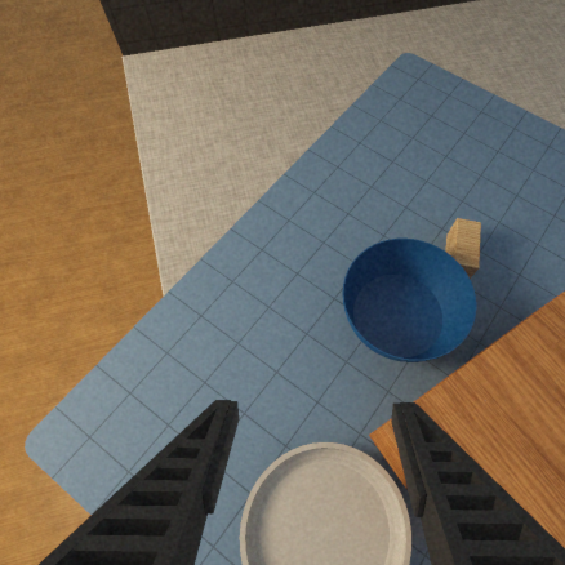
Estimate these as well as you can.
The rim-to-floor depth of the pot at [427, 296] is 48 millimetres.
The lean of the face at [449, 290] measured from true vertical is 20°.
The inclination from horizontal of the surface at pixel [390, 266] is 67°.
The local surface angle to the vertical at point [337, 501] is 90°.
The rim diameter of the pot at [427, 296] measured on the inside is 125 millimetres.
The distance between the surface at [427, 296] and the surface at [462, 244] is 65 millimetres.
